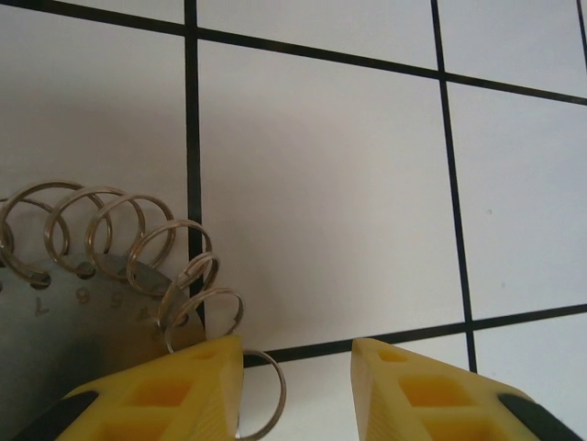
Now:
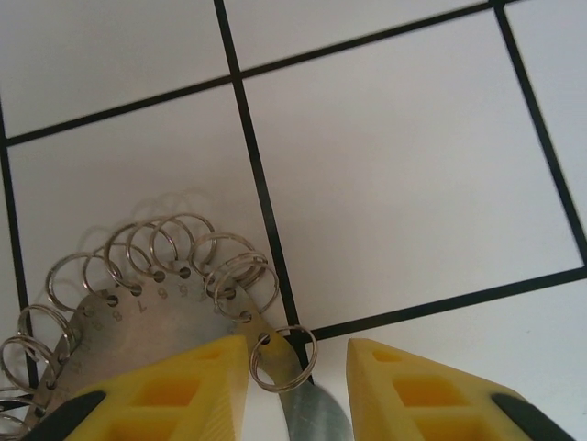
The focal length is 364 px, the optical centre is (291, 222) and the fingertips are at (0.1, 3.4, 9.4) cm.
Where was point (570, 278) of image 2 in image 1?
[454, 331]
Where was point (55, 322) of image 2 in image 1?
out of view
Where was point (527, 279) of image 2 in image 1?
[421, 328]
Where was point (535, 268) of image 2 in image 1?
[428, 318]
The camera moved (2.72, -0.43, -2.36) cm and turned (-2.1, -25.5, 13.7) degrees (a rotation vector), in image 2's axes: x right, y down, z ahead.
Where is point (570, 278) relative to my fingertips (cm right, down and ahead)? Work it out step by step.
In image 1: (454, 331)
Lens distortion: small
Without the rotation = (454, 331) rotated by (2.1, 25.5, -13.7) degrees = (748, 276)
Parallax in x = 748 − 570 = 178 px
Pixels from centre = 748 − 291 = 457 px
Depth = (focal length × move right − pixels from centre × move ahead) / parallax = (364 × 2.72 − 457 × (-2.36)) / 178 = (990.08 − (-1078.52)) / 178 = 2068.6 / 178 = 11.6 cm
Right of the camera = (x − centre x) × depth / focal length = (570 − 291) × 11.6 / 364 = 8.9 cm
Down from the camera = (y − centre y) × depth / focal length = (278 − 222) × 11.6 / 364 = 1.8 cm
Offset = (right, down, depth) − fingertips = (8.9, 1.8, 11.6) − (0.1, 3.4, 9.4) = (8.8, -1.6, 2.2) cm
If I closed now, would that point be between the fingertips? no
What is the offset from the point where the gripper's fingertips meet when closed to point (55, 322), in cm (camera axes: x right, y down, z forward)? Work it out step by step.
In image 1: out of view, so can't triangulate
Depth ≈ 13.6 cm
Right of the camera = (x − centre x) × depth / focal length = (55 − 291) × 13.6 / 364 = -8.8 cm
Down from the camera = (y − centre y) × depth / focal length = (322 − 222) × 13.6 / 364 = 3.7 cm
Offset = (right, down, depth) − fingertips = (-8.8, 3.7, 13.6) − (0.1, 3.4, 9.4) = (-8.9, 0.3, 4.2) cm
If I closed now, would that point be between the fingertips? no
